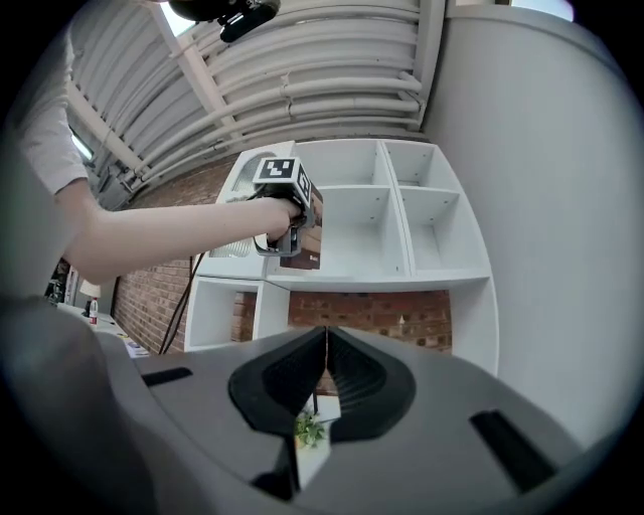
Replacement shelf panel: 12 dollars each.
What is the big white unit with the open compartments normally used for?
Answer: It is normally used for storing or displaying things.
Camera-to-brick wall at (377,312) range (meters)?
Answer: Estimated at 0.605 meters.
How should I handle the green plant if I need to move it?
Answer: Gently, without crushing the leaves.
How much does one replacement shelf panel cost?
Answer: 12 dollars
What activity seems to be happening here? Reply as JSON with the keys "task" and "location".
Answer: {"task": "using a hand-held gripper to place or pick up items", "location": "white shelving unit"}
